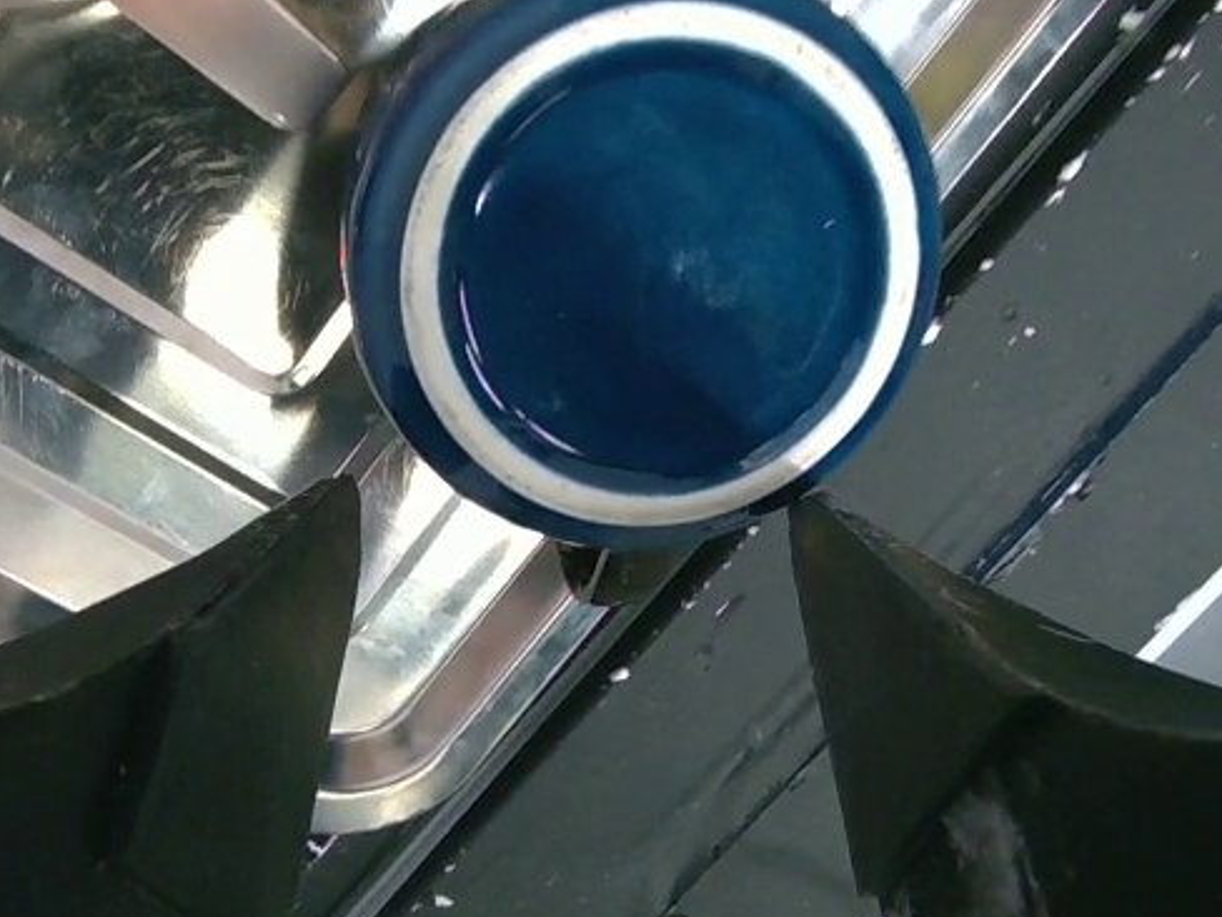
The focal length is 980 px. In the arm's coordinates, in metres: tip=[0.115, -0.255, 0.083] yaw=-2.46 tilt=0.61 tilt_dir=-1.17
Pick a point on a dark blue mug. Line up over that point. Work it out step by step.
Dark blue mug: pixel (644, 226)
Going straight down, the gripper lands at: (582, 506)
Gap right in the picture ≈ 0.005 m
Gap up in the picture ≈ 0.045 m
Picture right, in the arm's axes = (cos(yaw), sin(yaw)) = (cos(-2.46), sin(-2.46)) = (-0.777, -0.630)
Picture up, in the arm's axes = (-sin(yaw), cos(yaw)) = (0.630, -0.777)
Move = gap right · picture right + gap up · picture up = 0.005 · (-0.777, -0.630) + 0.045 · (0.630, -0.777) = (0.024, -0.038) m
Target = tip + move = (0.115, -0.255) + (0.024, -0.038) = (0.139, -0.293) m
Length of the move = √(0.024² + (-0.038)²) = 0.045 m
Lined up before the move (within 0.02 m)? 0.045 ≥ 0.02, so no
